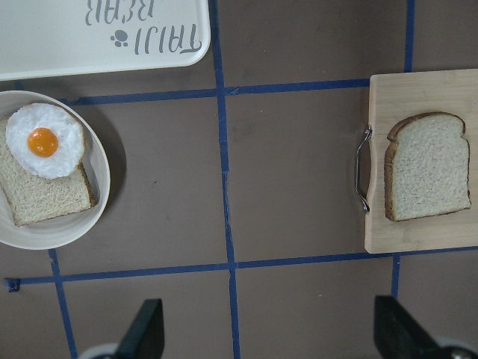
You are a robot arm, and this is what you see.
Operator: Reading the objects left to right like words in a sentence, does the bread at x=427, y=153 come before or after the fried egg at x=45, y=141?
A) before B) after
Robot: B
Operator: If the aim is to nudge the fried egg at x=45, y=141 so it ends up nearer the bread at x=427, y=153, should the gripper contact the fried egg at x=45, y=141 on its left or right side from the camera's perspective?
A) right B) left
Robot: B
